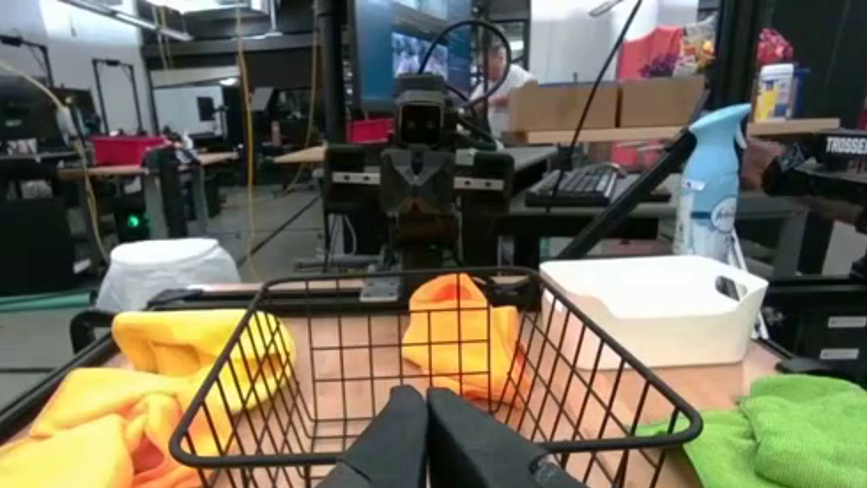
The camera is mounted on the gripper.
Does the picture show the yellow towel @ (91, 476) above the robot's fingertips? No.
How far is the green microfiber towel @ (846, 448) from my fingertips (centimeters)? Roughly 39.4 centimeters.
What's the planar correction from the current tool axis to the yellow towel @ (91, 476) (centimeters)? 18.5 centimeters to the left / 15.3 centimeters down.
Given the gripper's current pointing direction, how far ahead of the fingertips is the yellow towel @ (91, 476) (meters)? Roughly 0.201 meters.
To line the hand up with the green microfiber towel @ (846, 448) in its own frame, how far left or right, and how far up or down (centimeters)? 29.3 centimeters to the right / 14.4 centimeters down.
